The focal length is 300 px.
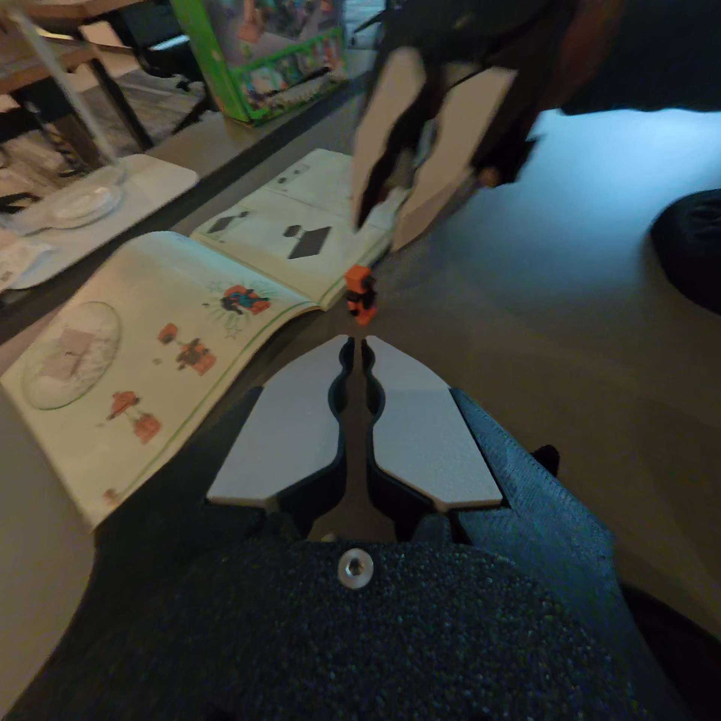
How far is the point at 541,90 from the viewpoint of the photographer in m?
0.137

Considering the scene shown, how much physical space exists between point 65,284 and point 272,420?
0.340 meters

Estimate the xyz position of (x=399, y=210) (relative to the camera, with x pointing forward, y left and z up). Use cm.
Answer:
(17.1, -2.2, 8.5)

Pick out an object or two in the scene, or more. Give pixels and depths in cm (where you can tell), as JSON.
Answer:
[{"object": "dark mesh cushion", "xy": [690, 246]}, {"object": "grey desk", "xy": [546, 351], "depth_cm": 19.4}, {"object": "dark sleeve", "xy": [624, 50], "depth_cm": 18.6}, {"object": "green lego box", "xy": [281, 58], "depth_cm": 40.9}]

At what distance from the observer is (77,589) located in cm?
15.3

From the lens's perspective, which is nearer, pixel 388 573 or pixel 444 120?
pixel 388 573

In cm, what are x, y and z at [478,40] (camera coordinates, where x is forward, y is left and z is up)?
(14.3, -5.6, 15.1)

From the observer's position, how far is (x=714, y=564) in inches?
5.15

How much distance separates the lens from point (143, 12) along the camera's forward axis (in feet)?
3.895

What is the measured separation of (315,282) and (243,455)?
0.622 ft

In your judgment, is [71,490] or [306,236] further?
[306,236]

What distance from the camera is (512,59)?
13.8 centimetres

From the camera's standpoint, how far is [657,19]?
0.579 feet

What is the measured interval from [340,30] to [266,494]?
24.96 inches

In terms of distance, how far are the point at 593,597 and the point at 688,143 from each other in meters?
0.450

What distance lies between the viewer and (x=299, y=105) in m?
0.453

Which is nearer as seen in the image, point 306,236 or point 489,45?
point 489,45

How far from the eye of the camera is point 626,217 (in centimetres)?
25.0
